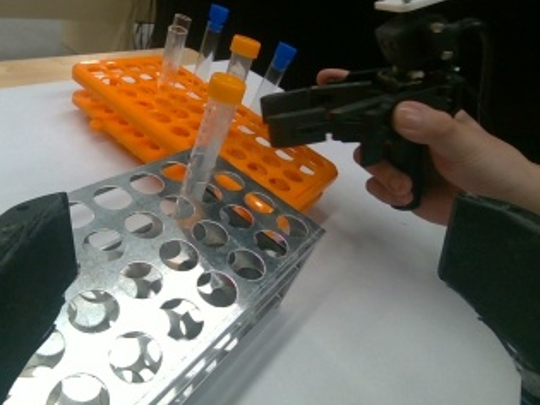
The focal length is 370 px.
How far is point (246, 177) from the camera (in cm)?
23.7
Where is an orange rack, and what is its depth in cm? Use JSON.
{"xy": [148, 117], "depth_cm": 30.8}
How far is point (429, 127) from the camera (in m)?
0.239
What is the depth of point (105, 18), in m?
1.689
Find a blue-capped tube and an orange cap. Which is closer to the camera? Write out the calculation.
Blue-capped tube: pixel (218, 12), depth ≈ 33.1 cm
Orange cap: pixel (227, 86), depth ≈ 20.2 cm
Comparison: 20.2 < 33.1
Closer to the camera: orange cap
